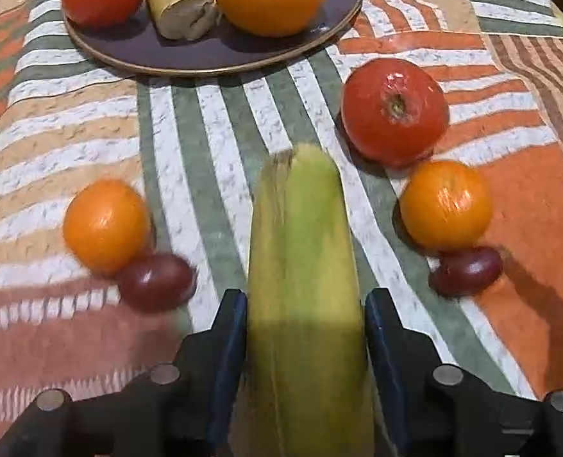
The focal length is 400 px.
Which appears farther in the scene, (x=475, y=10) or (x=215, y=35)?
(x=475, y=10)

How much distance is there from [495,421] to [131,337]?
113mm

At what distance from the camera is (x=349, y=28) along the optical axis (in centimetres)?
20.4

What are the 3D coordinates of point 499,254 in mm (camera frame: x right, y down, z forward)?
(84, 11, 137)

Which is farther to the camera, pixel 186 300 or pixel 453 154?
pixel 453 154

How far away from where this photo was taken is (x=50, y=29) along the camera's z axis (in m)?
0.185

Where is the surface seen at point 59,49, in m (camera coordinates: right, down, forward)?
(-0.129, -0.099, 0.182)

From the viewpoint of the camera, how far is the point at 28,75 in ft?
0.566

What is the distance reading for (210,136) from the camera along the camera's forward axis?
16.6 cm

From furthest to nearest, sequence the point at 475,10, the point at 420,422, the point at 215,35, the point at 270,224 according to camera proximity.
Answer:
the point at 475,10, the point at 215,35, the point at 270,224, the point at 420,422

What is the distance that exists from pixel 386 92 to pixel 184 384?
123 mm

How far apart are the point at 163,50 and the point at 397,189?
13.8 cm

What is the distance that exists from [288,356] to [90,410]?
0.166 feet

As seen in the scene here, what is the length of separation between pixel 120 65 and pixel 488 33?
23.8cm

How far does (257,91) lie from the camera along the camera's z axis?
0.181 m

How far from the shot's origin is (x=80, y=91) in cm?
17.4

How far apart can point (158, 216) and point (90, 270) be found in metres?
0.035

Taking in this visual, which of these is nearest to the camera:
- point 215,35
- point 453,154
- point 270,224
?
point 270,224

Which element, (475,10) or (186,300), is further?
(475,10)

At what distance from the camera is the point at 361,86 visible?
147 millimetres

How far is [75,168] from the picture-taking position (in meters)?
0.156

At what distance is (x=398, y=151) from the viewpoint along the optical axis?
150mm

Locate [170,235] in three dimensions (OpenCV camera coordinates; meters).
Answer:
(-0.042, 0.003, 0.147)
